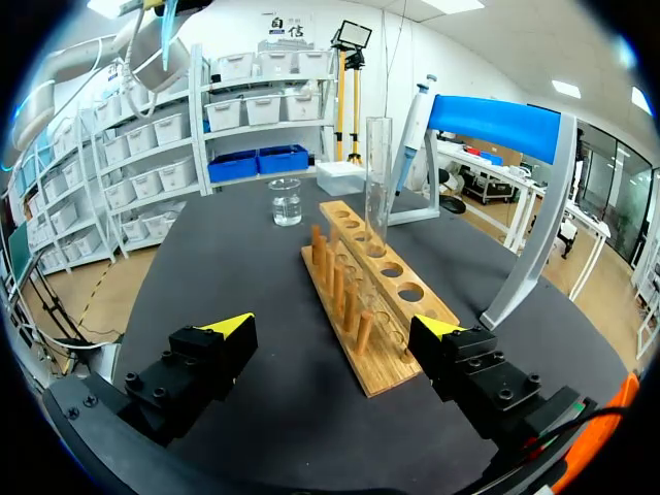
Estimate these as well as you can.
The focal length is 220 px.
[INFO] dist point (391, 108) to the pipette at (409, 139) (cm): 251.2
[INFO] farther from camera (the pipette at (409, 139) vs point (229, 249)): point (229, 249)
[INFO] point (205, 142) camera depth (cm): 146.1
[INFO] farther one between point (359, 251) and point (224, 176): point (224, 176)
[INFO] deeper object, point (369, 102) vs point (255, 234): point (369, 102)
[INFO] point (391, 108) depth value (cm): 227.1
